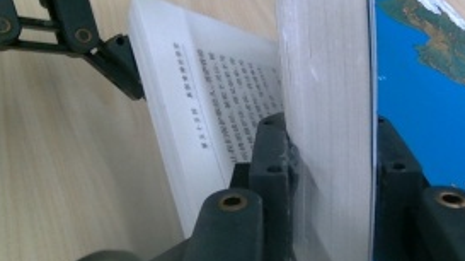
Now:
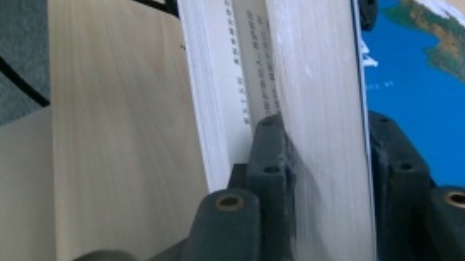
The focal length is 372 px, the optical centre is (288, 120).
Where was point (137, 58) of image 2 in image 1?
[84, 85]
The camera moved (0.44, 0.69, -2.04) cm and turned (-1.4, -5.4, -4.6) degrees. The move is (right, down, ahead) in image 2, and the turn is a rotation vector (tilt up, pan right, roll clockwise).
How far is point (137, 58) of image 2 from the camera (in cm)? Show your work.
Same point in image 1: (84, 85)
Lens distortion: small
With the camera's turn undone = (84, 85) rotated by (1.4, 5.4, 4.6) degrees = (131, 63)
Parallax in x = 131 - 137 = -6 px, too small to triangulate
Depth by eye: about 26.7 cm
